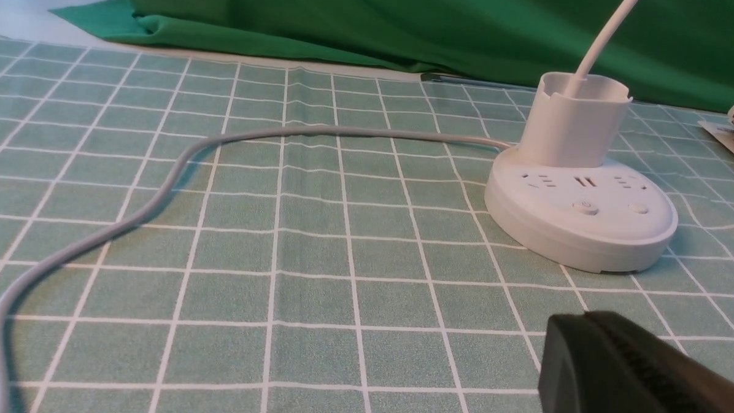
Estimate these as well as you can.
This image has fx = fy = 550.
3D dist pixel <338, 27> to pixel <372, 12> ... 4.1 cm
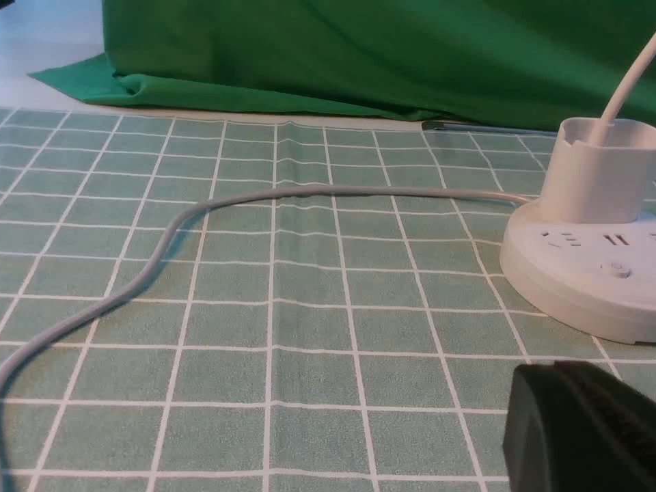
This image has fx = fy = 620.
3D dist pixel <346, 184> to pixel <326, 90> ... 16.0 cm
